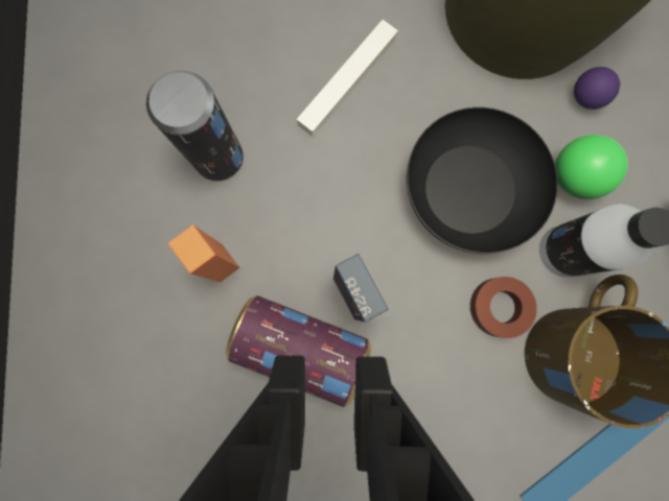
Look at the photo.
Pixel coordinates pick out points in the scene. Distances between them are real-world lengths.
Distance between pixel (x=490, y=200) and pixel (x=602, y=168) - 105 millimeters
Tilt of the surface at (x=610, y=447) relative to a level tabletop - 0 degrees
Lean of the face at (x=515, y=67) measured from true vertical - 8 degrees
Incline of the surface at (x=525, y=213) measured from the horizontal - 43 degrees
